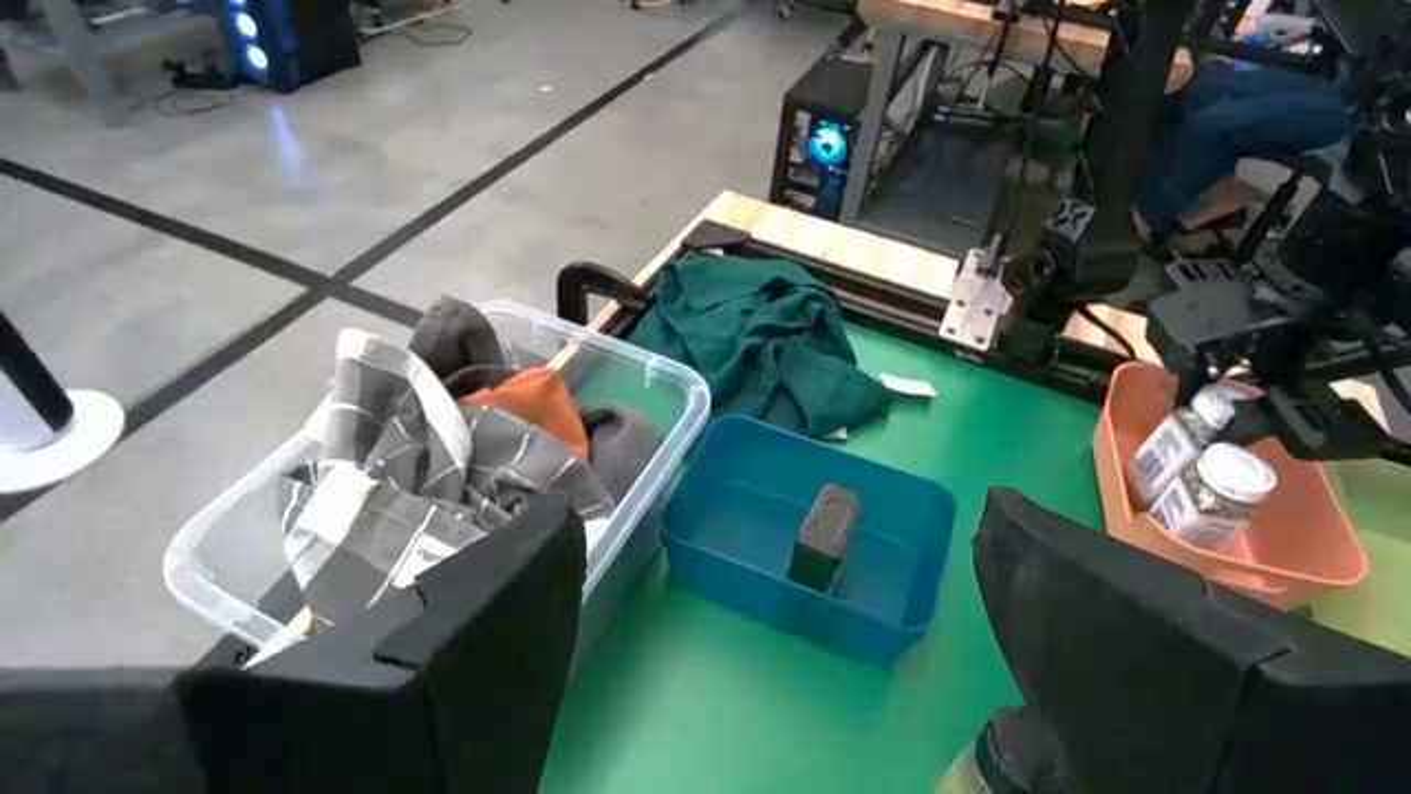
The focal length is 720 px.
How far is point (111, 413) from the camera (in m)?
1.686
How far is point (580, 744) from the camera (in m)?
0.430
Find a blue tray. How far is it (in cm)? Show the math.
Location: (761, 470)
Edges: (778, 625), (838, 450)
Span in pixels = sqrt((838 - 778)**2 + (625 - 450)**2) = 185 px
True span ~ 13.5 cm
Depth = focal length * true span / span in pixels = 720 * 13.5 / 185 = 52.5 cm
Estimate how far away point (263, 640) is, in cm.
30.6
